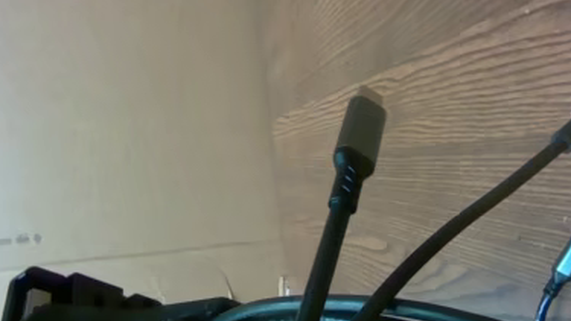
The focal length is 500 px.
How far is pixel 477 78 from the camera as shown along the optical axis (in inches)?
13.07

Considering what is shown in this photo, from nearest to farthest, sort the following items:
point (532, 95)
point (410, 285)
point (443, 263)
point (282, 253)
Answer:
point (532, 95)
point (443, 263)
point (410, 285)
point (282, 253)

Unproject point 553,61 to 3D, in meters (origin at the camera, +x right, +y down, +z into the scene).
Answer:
(0.140, -0.051, 0.269)

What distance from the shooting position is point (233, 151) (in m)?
0.927

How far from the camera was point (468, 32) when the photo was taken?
1.108 ft

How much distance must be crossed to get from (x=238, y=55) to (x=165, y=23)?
14.3 centimetres

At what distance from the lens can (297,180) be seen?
79.0 centimetres

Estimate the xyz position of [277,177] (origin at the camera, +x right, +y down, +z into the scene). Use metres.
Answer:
(-0.016, 0.032, 0.920)

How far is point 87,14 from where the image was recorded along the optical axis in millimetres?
870

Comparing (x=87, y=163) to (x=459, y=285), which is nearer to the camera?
(x=459, y=285)

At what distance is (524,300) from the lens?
0.302m

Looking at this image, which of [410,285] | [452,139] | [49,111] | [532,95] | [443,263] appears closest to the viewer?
[532,95]

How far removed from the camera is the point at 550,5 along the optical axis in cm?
26.8

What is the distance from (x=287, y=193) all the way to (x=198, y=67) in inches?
11.21

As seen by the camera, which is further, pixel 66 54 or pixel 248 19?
pixel 248 19

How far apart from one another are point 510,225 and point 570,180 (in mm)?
57

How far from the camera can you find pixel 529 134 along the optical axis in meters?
0.290

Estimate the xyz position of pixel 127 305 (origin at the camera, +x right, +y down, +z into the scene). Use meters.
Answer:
(-0.073, 0.066, 0.219)

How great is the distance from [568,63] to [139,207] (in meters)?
0.754

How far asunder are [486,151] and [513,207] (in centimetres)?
4.2

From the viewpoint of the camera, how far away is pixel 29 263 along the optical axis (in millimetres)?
826

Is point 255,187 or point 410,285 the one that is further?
point 255,187

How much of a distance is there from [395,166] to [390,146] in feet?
0.062
